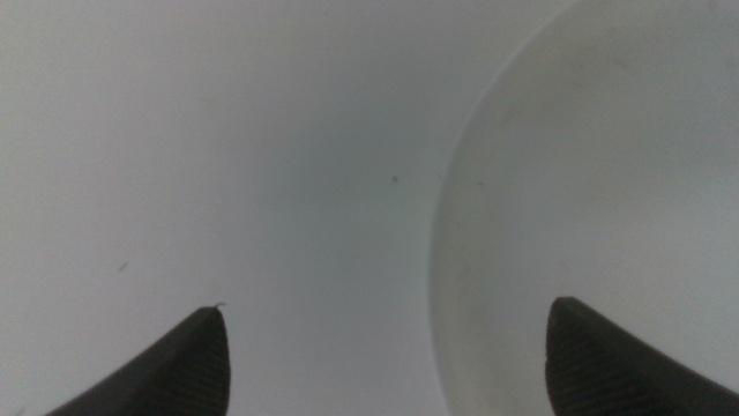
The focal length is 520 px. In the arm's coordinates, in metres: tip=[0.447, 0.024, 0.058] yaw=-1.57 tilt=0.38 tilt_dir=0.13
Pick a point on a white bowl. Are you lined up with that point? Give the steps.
White bowl: at (601, 198)
Going straight down, the gripper lands at: (394, 298)
Gap right in the picture ≈ 0.066 m
Gap up in the picture ≈ 0.029 m
Picture right, in the arm's axes = (cos(yaw), sin(yaw)) = (cos(-1.57), sin(-1.57)) = (0.001, -1.000)
Picture up, in the arm's axes = (-sin(yaw), cos(yaw)) = (1.000, 0.001)
Move = gap right × picture right + gap up × picture up = 0.066 × (0.001, -1.000) + 0.029 × (1.000, 0.001) = (0.029, -0.066) m
Goal = tip + move = (0.447, 0.024) + (0.029, -0.066) = (0.476, -0.042) m
Length of the move = √(0.029² + (-0.066)²) = 0.072 m
Lined up (within 0.02 m)? 0.072 ≥ 0.02, so no
